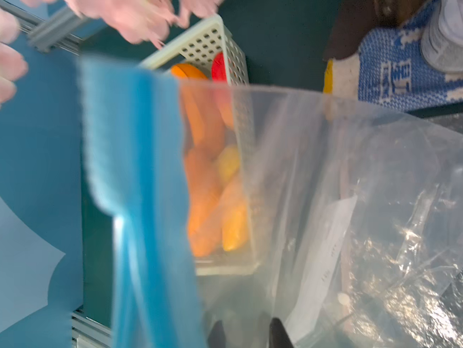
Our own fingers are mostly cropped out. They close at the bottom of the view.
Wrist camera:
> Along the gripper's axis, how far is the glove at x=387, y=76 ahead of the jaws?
Approx. 25.7cm.
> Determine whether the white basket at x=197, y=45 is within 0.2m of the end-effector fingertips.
No.
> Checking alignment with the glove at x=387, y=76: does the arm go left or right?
Right.
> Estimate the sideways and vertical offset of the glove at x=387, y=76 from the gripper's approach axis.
Right by 17.2cm; up by 8.3cm.
